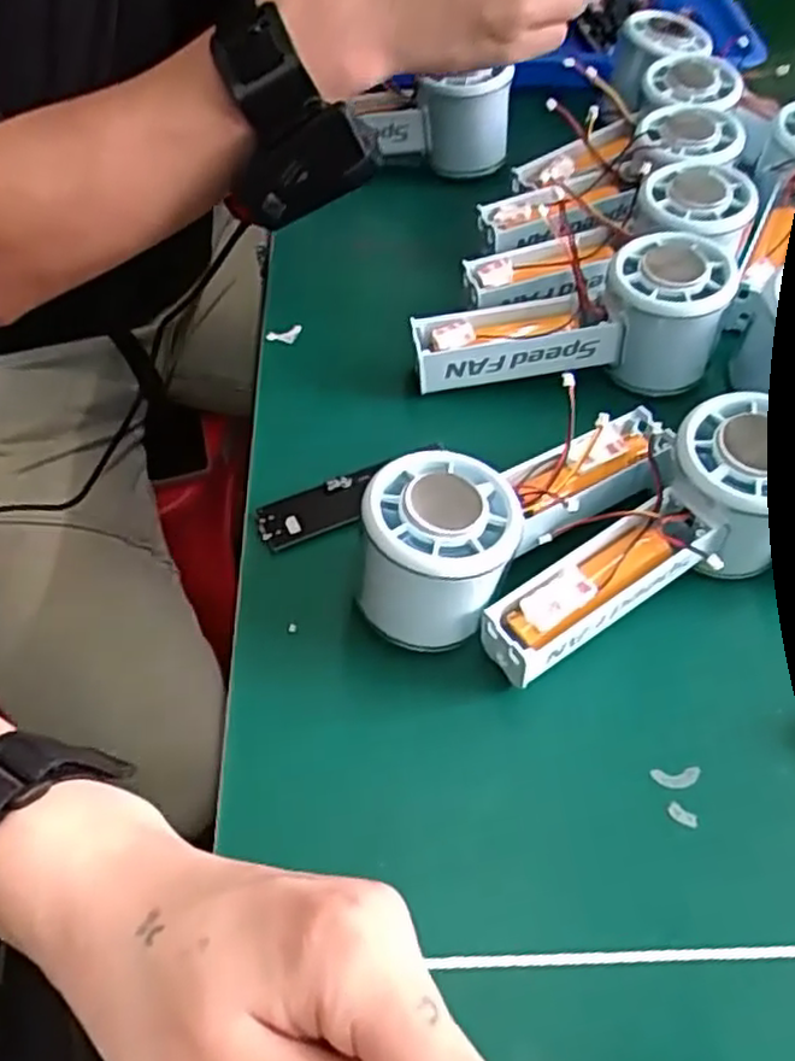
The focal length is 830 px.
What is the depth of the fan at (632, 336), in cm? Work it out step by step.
Endpoints: (409, 322), (723, 322)
Physical size: about 15.5 cm
Apparent size = 723 - 409 = 314 px
Distance from the camera = focal length * physical size / apparent size = 830 * 15.5 / 314 = 41.0 cm
